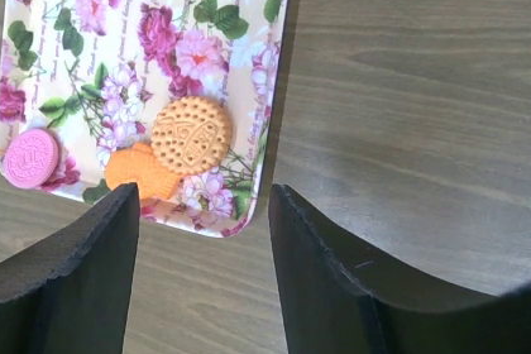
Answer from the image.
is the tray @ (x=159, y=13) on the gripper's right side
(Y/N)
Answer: N
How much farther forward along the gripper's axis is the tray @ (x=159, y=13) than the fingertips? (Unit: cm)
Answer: Roughly 18.4 centimetres
